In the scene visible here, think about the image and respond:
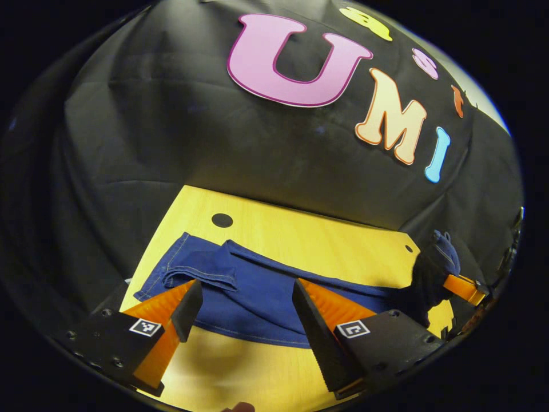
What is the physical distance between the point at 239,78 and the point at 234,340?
562 millimetres

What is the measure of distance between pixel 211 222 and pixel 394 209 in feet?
2.25

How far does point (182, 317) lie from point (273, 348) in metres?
0.22

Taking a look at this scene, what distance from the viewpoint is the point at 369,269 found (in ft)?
1.57

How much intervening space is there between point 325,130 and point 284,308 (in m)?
0.45

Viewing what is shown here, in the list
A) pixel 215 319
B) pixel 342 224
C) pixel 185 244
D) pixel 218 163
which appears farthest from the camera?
pixel 342 224

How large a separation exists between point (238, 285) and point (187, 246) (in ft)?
0.45

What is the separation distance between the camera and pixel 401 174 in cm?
51.8

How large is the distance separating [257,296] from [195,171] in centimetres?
39.7

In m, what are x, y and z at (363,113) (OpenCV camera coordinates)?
(0.237, -0.268, 0.375)

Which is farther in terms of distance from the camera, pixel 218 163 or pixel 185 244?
pixel 218 163

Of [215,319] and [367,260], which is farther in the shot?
[367,260]

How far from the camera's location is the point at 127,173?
403 mm

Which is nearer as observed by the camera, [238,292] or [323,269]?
[238,292]

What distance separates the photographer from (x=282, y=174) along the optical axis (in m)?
0.50

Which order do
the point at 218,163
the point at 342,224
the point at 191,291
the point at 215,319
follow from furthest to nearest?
the point at 342,224 → the point at 218,163 → the point at 215,319 → the point at 191,291

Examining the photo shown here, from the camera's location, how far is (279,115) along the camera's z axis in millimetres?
380

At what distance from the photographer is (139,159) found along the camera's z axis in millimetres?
403

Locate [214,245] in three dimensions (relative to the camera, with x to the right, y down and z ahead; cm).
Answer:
(-12.6, 9.4, 36.3)

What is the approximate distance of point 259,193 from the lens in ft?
1.80

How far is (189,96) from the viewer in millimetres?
319

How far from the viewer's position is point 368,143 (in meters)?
0.44

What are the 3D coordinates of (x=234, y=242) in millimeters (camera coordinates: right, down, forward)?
(-83, 88, 369)
